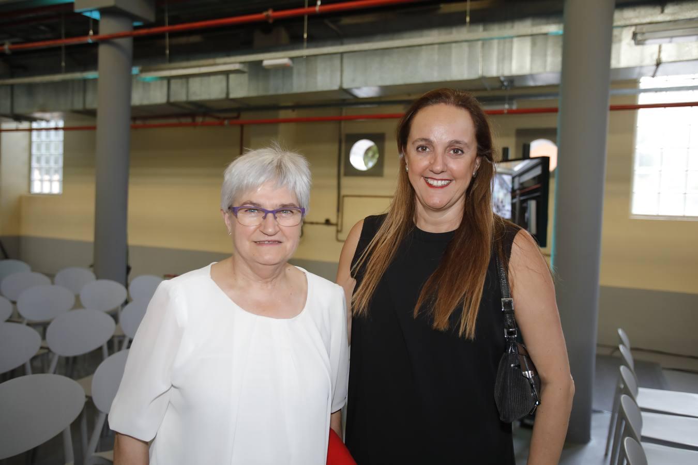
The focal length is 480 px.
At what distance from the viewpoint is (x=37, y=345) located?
10.1 ft

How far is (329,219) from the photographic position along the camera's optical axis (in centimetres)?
841

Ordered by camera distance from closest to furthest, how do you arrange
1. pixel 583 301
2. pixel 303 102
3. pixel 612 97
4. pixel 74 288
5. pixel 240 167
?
pixel 240 167
pixel 583 301
pixel 74 288
pixel 612 97
pixel 303 102

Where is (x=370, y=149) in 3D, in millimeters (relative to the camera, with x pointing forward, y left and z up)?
(8141, -363, 1405)

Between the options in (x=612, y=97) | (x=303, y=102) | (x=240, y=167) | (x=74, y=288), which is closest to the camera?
(x=240, y=167)

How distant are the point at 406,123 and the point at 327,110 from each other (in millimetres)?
7158

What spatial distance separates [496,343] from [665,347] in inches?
249

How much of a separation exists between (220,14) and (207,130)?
258 centimetres

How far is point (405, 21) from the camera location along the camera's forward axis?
269 inches

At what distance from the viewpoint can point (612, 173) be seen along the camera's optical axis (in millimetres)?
6621

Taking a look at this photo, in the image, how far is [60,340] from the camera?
10.7 ft

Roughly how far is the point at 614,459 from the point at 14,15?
924cm

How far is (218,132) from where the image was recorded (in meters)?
9.24

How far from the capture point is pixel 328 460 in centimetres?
140

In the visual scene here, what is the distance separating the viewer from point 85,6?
18.5 ft

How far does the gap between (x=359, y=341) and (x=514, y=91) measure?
6.28m

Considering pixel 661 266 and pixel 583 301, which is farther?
pixel 661 266

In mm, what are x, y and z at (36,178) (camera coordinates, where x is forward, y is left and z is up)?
(11672, 7587, 1312)

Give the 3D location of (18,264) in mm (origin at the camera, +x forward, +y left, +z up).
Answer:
(6176, 4240, -415)

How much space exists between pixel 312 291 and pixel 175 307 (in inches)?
15.9

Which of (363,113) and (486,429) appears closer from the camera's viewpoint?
(486,429)

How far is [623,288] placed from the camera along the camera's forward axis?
6543mm

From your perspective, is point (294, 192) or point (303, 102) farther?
point (303, 102)
